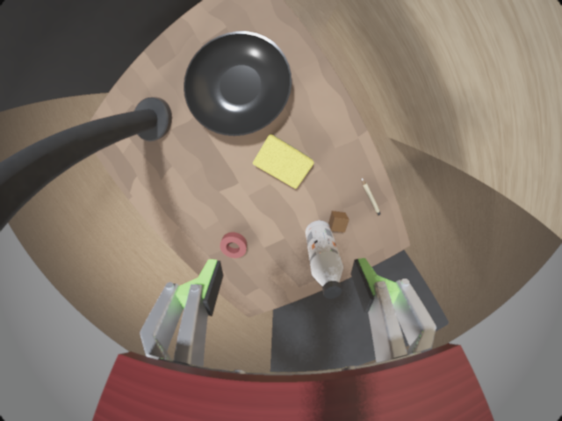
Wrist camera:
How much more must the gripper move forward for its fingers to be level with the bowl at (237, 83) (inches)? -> 11.7
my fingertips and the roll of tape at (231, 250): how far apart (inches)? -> 15.2
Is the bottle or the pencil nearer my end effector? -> bottle
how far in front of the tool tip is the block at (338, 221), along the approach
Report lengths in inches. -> 10.7
